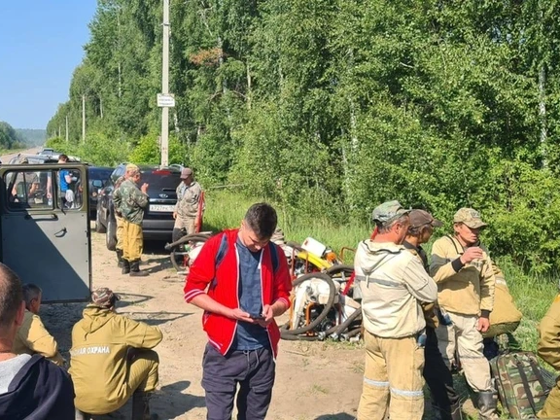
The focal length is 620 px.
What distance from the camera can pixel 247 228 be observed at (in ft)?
12.1

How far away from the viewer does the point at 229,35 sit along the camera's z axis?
94.5ft

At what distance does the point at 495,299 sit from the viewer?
218 inches

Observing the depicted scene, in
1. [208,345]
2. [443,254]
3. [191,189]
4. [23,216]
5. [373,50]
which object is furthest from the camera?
[373,50]

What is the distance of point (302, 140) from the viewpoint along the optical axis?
17199 mm

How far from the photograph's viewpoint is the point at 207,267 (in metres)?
3.76

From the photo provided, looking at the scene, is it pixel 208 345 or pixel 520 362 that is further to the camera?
pixel 520 362

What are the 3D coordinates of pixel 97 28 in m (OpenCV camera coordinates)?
(-16.04, -15.98, 53.68)

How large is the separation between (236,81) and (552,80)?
2070 centimetres

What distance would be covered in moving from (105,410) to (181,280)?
6217mm

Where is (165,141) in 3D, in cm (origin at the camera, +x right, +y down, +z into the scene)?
(-320, -192, 1723)

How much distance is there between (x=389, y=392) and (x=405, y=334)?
1.54ft

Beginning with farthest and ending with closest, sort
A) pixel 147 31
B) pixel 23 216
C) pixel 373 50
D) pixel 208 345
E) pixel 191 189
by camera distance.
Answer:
pixel 147 31, pixel 373 50, pixel 191 189, pixel 23 216, pixel 208 345

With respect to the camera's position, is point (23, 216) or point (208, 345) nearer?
point (208, 345)

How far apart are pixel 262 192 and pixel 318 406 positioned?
40.9 ft

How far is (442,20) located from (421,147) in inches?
105

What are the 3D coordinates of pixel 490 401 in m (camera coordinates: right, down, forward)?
(1.67, 1.53, 5.18)

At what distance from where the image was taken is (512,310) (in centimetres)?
555

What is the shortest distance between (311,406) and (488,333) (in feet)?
5.39

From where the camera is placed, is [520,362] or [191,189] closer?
[520,362]

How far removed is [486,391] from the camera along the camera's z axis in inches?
204

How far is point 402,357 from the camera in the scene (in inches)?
159

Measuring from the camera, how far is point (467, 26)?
11.9m
